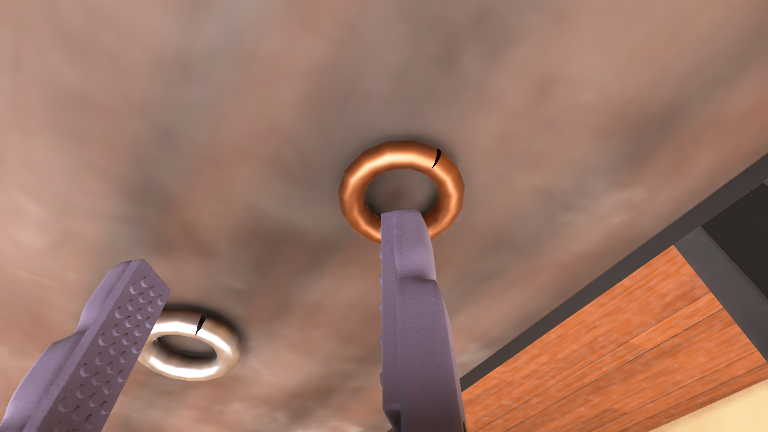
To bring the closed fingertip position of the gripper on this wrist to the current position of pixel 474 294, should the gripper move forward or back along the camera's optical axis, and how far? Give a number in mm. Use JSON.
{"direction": "forward", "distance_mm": 39}

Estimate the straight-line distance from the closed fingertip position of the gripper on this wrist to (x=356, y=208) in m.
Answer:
0.011

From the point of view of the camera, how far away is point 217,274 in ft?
0.491

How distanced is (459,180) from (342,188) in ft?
0.109

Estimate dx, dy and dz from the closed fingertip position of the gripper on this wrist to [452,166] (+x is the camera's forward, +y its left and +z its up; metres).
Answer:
(-0.004, -0.019, 0.019)

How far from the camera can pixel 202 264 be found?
0.146 meters

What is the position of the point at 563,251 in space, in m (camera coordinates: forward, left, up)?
(0.144, -0.062, -0.012)

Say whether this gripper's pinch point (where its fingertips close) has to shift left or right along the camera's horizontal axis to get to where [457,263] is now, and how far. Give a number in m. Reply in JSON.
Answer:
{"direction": "right", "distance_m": 0.026}

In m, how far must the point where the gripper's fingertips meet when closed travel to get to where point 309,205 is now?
0.028

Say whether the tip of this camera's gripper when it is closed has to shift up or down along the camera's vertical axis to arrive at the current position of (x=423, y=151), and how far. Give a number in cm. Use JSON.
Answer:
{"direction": "up", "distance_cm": 2.2}

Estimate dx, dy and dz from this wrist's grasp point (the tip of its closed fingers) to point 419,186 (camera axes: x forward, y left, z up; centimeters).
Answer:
(0.7, -1.1, 1.4)

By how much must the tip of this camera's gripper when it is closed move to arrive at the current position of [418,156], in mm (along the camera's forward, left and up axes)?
(-8, -9, 21)

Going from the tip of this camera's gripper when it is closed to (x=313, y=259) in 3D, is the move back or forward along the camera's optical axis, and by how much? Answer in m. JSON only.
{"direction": "forward", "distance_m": 0.026}

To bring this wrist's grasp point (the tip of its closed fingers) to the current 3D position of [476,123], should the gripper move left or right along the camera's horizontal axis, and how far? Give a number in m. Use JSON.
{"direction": "right", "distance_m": 0.025}

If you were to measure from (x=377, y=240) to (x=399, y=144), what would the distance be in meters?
0.033

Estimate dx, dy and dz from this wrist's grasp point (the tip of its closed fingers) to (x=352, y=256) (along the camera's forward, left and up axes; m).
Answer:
(0.026, 0.011, -0.009)

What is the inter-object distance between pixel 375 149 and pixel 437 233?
0.111 feet

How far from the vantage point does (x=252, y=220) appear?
134 millimetres

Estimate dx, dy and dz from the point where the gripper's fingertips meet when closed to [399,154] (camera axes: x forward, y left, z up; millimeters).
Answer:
(-8, -4, 22)

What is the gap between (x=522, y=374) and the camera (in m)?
1.807
